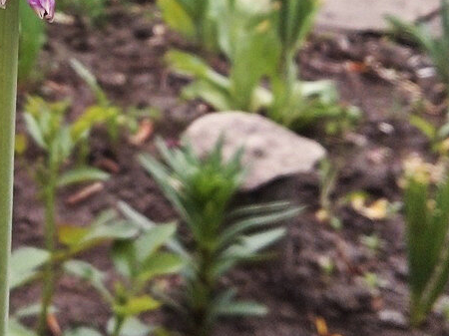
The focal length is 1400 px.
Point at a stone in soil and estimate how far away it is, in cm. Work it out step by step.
Pixel: (254, 146)
Edge pixels: (189, 127), (317, 163)
Apparent size = √((317 - 189)² + (163 - 127)²) = 133 px
Actual size ≈ 13.0 cm
Depth = focal length · actual size / apparent size = 1400 · 13.0 / 133 = 136.8 cm
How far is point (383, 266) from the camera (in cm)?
134.2
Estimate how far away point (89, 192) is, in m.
1.438
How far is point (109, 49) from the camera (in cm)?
172.7
